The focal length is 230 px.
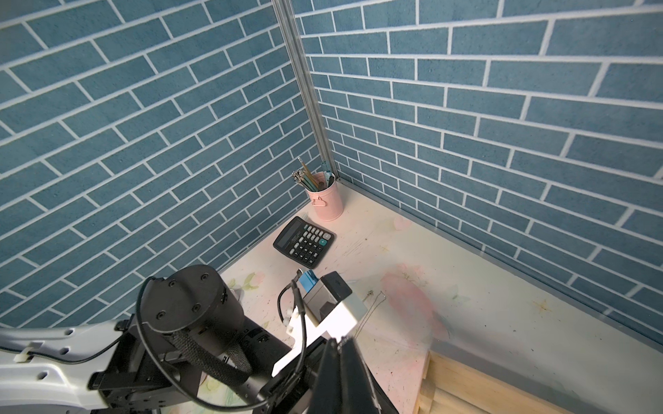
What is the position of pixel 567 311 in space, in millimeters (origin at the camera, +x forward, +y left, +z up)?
(437, -438, -169)

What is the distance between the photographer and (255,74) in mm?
610

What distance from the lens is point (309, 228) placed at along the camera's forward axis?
2.310 ft

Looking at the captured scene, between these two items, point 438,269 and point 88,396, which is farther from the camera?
point 438,269

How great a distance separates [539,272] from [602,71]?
36.6 cm

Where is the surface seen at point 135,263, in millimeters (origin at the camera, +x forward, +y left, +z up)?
(605, 520, -119)

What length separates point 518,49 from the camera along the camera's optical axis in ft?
1.02

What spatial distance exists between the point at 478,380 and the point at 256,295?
1.679 ft

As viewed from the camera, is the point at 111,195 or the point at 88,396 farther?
the point at 111,195

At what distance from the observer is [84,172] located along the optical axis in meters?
0.47

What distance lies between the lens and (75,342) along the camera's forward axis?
7.97 inches

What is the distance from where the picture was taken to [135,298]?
2.100ft

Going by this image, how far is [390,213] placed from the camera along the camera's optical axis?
702 millimetres

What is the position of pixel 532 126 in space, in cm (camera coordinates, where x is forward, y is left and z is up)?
(34.8, -29.7, 12.4)

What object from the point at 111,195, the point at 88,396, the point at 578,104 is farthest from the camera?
the point at 111,195

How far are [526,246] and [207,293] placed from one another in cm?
57.0

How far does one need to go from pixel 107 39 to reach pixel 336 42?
442 millimetres

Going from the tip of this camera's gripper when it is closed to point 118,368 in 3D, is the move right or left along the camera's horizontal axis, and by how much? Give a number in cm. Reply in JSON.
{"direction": "left", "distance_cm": 19.6}

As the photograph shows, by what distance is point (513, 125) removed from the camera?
1.206 ft

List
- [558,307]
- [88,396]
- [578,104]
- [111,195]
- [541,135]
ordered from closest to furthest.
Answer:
1. [88,396]
2. [578,104]
3. [541,135]
4. [558,307]
5. [111,195]

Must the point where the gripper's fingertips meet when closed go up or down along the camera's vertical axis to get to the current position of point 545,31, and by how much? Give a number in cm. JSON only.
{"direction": "up", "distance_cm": 26.0}

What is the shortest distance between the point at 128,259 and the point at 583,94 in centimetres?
92.2

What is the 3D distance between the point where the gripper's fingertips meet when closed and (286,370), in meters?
0.15

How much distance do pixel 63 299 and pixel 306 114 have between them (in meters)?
0.76

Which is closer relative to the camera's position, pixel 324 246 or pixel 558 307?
pixel 558 307

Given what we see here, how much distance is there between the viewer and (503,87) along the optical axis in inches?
13.73

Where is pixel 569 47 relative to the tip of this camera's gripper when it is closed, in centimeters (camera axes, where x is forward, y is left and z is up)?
(18.2, -27.9, 23.7)
